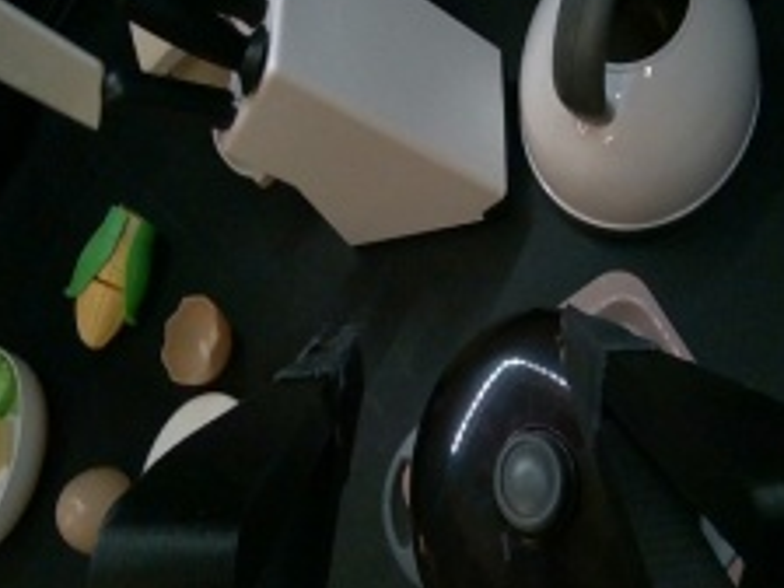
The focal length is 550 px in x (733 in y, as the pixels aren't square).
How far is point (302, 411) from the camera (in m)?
0.10
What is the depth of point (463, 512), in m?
0.21
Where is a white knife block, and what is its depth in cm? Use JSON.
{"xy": [379, 78], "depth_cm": 25.5}
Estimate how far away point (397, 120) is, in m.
0.26
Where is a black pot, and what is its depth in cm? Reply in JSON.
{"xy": [512, 516], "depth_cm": 19.2}
